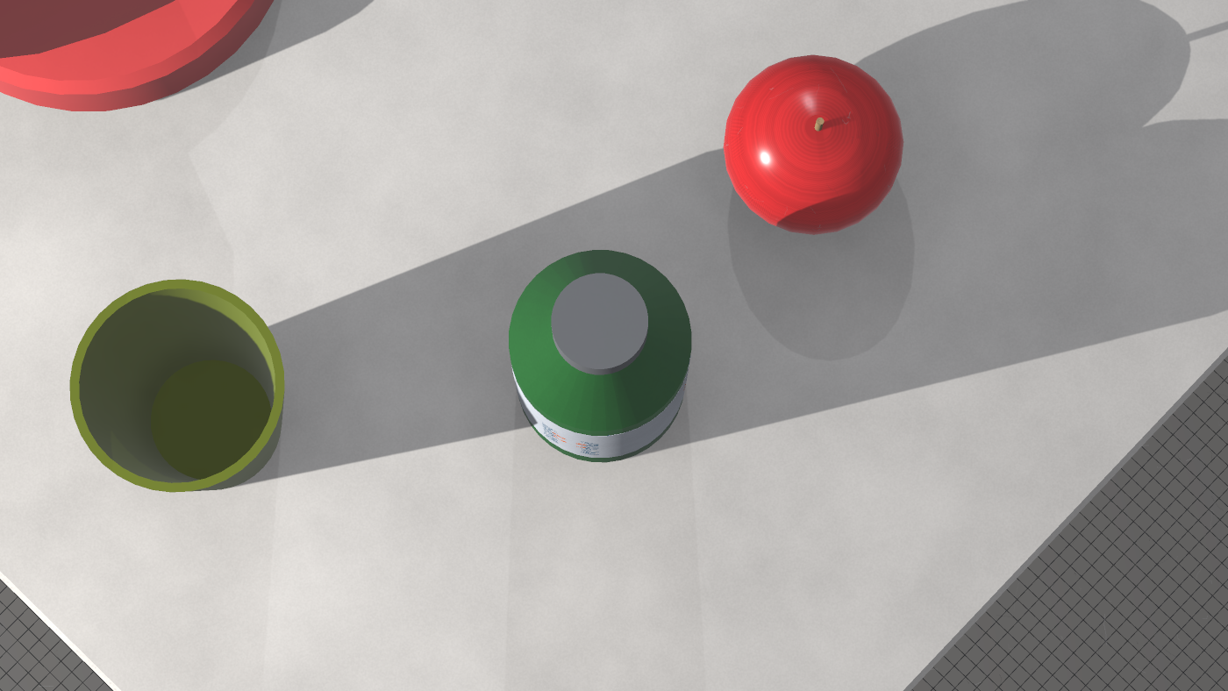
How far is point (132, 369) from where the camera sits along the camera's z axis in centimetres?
111.1

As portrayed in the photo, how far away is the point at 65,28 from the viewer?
3.542 feet

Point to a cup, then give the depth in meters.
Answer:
(179, 388), 1.149 meters

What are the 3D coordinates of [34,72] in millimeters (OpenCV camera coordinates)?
(-198, -93, 1134)

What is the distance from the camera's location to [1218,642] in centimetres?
202.5

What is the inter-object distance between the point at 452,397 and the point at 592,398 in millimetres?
117

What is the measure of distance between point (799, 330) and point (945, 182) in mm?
74

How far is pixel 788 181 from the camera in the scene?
1.11 meters

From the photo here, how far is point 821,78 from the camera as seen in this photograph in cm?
111.6

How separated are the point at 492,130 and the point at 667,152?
62mm

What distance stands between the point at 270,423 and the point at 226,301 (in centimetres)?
4.2

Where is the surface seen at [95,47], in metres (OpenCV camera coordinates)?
(-0.177, -0.102, 1.135)

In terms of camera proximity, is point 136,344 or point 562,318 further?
point 136,344

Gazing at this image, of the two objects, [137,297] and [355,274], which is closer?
[137,297]

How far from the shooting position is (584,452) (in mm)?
1124

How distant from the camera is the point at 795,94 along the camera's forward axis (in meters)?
1.11

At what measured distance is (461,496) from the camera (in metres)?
1.15
